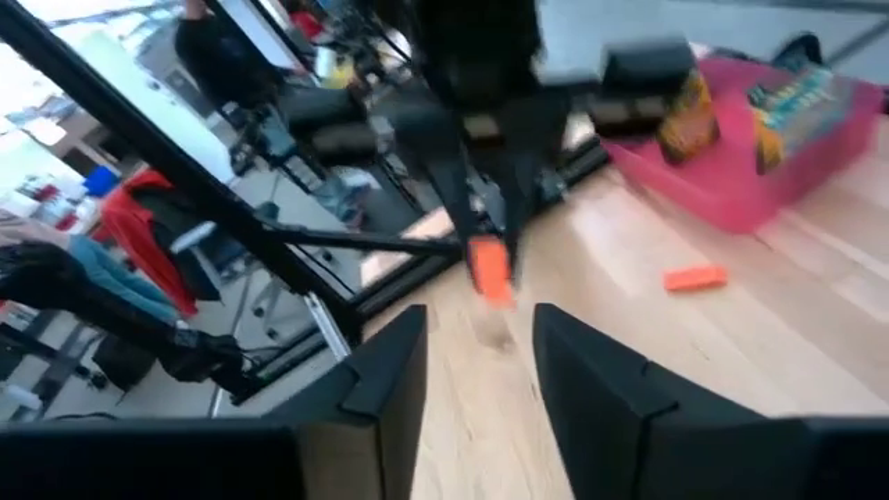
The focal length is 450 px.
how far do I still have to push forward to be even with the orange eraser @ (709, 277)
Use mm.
325

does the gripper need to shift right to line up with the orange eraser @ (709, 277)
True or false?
true

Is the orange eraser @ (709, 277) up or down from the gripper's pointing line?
down

